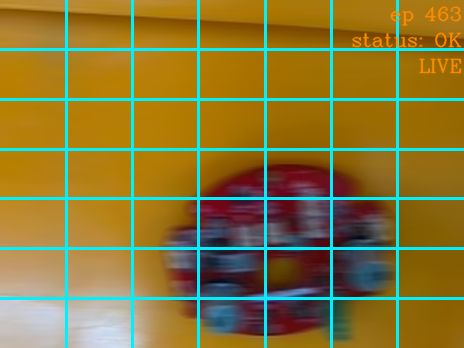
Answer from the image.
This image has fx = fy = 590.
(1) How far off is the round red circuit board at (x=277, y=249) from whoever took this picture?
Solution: It's roughly 0.249 m from the lens.
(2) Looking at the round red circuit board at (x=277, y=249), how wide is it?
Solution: 0.089 m or so.
